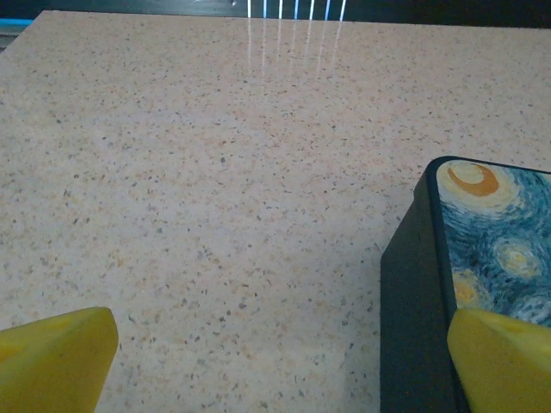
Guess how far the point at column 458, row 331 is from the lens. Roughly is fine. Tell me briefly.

Roughly 3 inches.

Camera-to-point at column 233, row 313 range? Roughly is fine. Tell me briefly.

Roughly 7 inches.

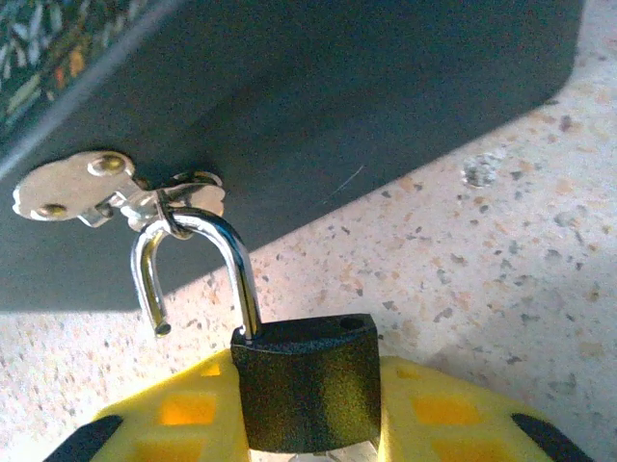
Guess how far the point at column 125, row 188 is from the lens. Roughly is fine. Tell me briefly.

Roughly 3 inches.

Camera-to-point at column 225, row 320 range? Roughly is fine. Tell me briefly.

Roughly 5 inches.

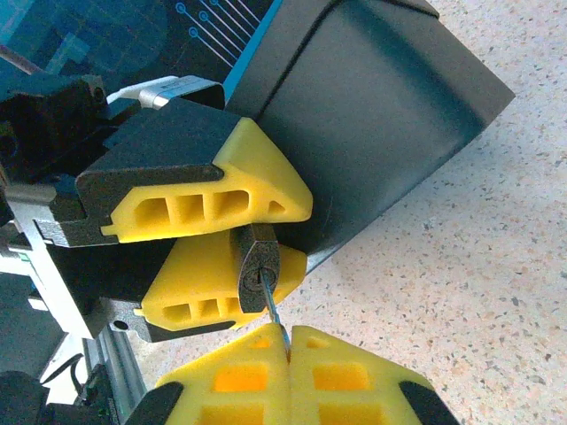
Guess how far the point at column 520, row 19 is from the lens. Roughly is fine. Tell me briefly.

Roughly 10 inches.

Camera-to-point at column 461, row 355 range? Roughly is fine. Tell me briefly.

Roughly 8 inches.

